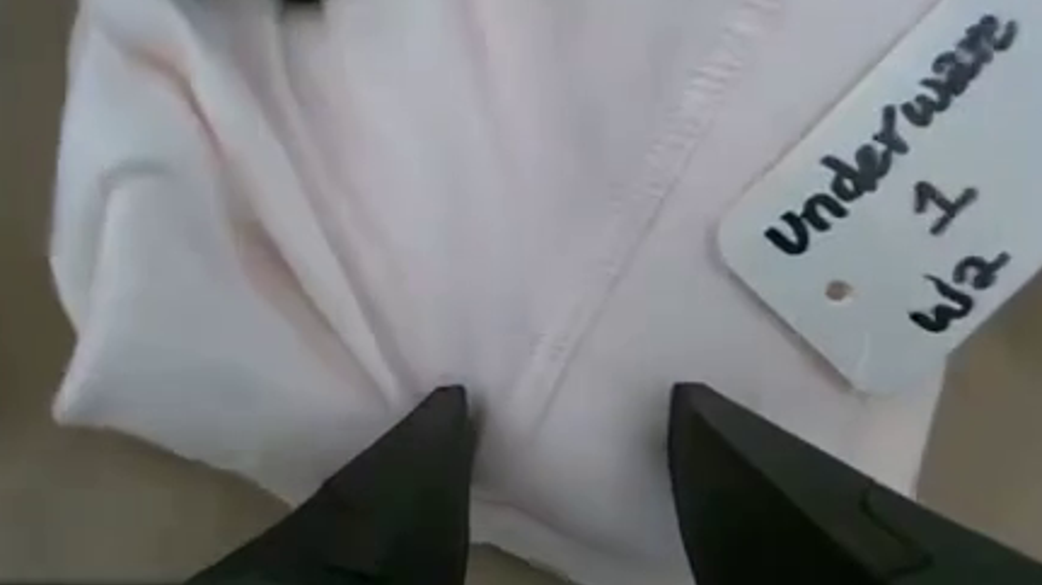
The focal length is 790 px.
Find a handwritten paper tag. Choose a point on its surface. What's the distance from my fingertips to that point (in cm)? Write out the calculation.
Where the fingertips would meet: at (565, 438), depth: about 10.9 cm
Handwritten paper tag: at (939, 158), depth: about 10.1 cm
Ahead = object depth - fingertip depth = 10.1 - 10.9 = -0.8 cm
Right of the fingertips: about 4.8 cm
Down from the fingertips: about -3.8 cm
Distance = sqrt(ahead^2 + right^2 + down^2) = sqrt((-0.8)^2 + 4.8^2 + (-3.8)^2) = 6.2 cm
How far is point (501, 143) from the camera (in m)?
0.108
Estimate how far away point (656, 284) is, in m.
0.108
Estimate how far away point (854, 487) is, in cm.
7.8
